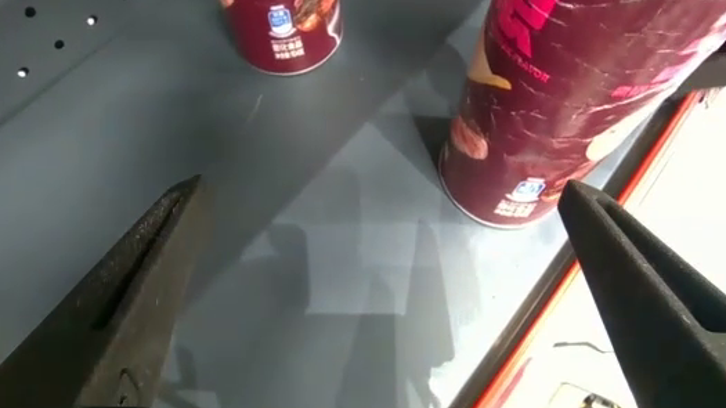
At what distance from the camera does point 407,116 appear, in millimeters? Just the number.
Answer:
238
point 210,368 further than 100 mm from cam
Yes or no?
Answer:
Yes
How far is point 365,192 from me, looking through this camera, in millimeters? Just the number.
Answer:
217
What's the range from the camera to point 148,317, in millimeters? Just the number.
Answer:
86
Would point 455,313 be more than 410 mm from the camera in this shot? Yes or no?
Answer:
No
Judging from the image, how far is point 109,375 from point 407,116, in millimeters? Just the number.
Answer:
192
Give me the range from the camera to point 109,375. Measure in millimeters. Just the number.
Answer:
73
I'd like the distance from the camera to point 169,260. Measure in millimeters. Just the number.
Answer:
95
